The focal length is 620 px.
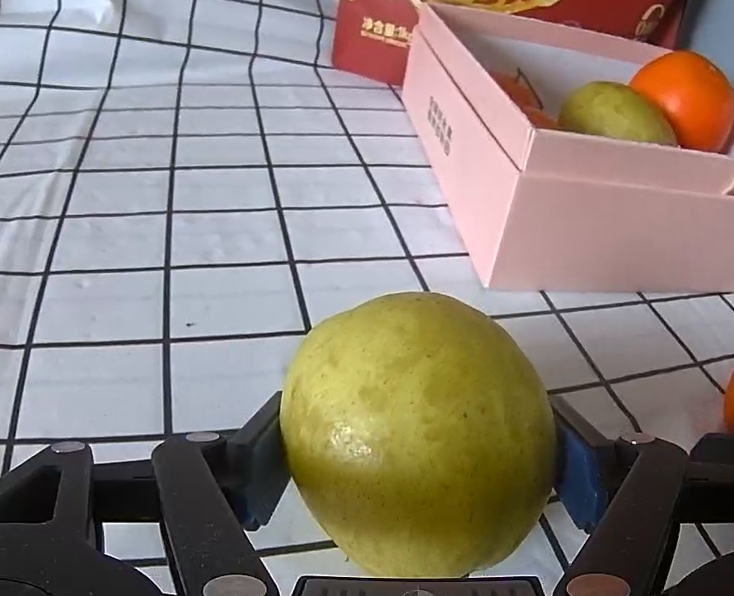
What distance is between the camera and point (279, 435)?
0.405ft

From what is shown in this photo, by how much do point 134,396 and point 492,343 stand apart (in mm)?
109

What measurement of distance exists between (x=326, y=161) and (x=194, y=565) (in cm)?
25.6

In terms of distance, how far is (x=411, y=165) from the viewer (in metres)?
0.31

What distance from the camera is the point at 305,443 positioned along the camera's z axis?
0.12m

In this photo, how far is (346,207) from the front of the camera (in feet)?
0.89

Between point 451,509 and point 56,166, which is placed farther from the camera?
point 56,166

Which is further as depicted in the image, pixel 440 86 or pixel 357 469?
pixel 440 86

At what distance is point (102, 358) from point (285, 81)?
0.27 meters

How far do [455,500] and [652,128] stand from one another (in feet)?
0.79

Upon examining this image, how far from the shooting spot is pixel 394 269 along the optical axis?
23.8 centimetres

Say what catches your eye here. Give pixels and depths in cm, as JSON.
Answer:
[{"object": "black-and-white checked cloth", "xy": [85, 214], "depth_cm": 24.0}, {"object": "pink box", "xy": [661, 230], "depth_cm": 22.5}, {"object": "yellow-green fruit", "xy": [414, 420], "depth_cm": 10.8}]

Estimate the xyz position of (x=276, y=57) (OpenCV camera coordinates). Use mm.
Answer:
(-65, -165, 400)

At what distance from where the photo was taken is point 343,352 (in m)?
0.12

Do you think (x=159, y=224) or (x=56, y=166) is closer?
(x=159, y=224)

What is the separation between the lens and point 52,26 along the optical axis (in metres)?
0.32

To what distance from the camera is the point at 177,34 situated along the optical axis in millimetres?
361

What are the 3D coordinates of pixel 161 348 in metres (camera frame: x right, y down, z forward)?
(-0.065, 0.016, 0.188)
